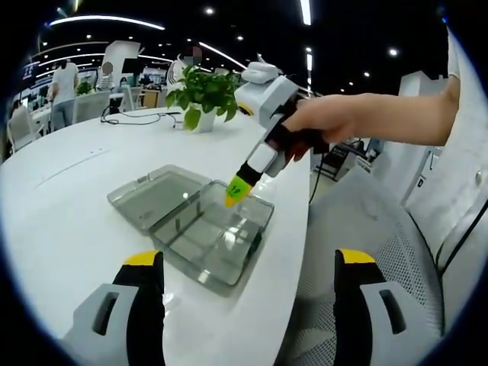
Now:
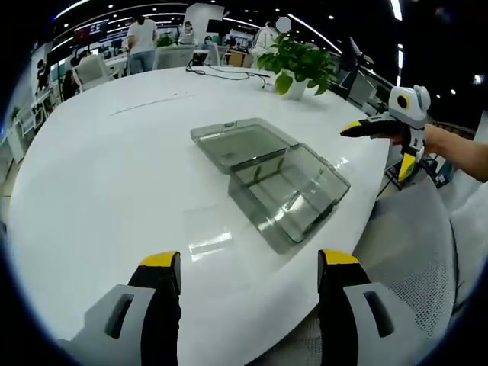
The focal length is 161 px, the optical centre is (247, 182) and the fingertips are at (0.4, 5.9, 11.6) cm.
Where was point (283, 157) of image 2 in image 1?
[198, 200]
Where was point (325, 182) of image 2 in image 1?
[247, 212]
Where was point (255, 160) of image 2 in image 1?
[171, 214]
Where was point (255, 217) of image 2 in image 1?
[188, 271]
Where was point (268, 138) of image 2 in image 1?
[182, 183]
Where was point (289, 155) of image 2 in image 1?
[205, 196]
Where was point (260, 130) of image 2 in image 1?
[173, 176]
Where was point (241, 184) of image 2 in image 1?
[162, 243]
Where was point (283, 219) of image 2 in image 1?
[216, 263]
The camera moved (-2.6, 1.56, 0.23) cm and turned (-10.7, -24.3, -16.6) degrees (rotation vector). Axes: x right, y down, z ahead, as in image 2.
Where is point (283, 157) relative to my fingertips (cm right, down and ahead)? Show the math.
In image 1: (198, 200)
Lens distortion: too large to triangulate
Estimated depth: about 26.0 cm
Right of the camera = (x - centre x) * depth / focal length = (283 - 247) * 26.0 / 161 = 5.8 cm
Down from the camera = (y - centre y) * depth / focal length = (157 - 182) * 26.0 / 161 = -4.0 cm
From the fingertips = (right, down, depth) - fingertips = (5.8, -4.0, 26.0) - (0.4, 5.9, 11.6) = (5.4, -9.9, 14.4) cm
Between the fingers? no
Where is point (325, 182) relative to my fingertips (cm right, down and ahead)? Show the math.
In image 1: (247, 212)
Lens distortion: too large to triangulate
Estimated depth: about 26.1 cm
Right of the camera: about 13.7 cm
Down from the camera: about 0.0 cm
From the fingertips = (right, down, depth) - fingertips = (13.7, 0.0, 26.1) - (0.4, 5.9, 11.6) = (13.3, -5.9, 14.5) cm
Between the fingers? no
